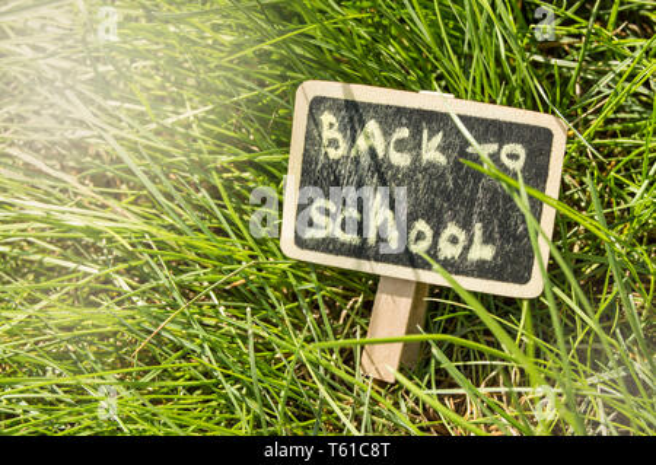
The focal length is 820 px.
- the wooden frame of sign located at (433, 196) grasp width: 7 centimetres
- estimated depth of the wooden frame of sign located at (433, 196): 21 centimetres
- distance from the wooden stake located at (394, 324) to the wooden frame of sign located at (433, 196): 3 centimetres
